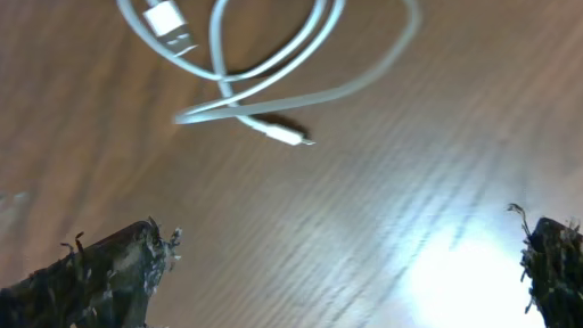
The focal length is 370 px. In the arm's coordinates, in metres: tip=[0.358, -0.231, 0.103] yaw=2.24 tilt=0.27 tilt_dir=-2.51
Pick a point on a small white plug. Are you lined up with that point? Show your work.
Small white plug: at (277, 132)
Going straight down, the gripper lands at: (335, 157)
Error right in the image ~ -0.031 m
Error up in the image ~ 0.014 m
Image right, in the arm's axes = (cos(yaw), sin(yaw)) = (cos(2.24), sin(2.24)) = (-0.620, 0.784)
Image up, in the arm's axes = (-sin(yaw), cos(yaw)) = (-0.784, -0.620)
Move = error right * image right + error up * image up = -0.031 * (-0.620, 0.784) + 0.014 * (-0.784, -0.620) = (0.008, -0.033) m
Goal = tip + move = (0.358, -0.231) + (0.008, -0.033) = (0.366, -0.264) m
Distance to move = sqrt(0.008**2 + (-0.033)**2) = 0.034 m
Lined up (within 0.02 m)? 0.034 >= 0.02, so no
